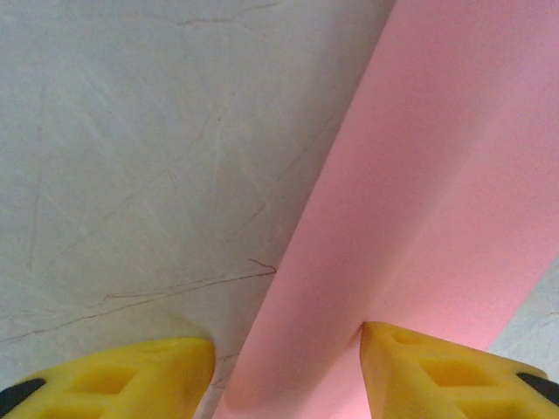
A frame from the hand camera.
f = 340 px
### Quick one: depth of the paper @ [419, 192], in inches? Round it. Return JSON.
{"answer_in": 3}

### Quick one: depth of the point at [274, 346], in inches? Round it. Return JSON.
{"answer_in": 3}

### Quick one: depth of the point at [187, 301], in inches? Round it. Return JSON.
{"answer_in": 3}

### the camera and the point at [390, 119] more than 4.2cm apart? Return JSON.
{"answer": true}

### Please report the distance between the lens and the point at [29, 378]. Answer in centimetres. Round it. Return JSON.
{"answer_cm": 6}

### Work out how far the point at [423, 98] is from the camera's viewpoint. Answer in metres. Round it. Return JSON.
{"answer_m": 0.06}

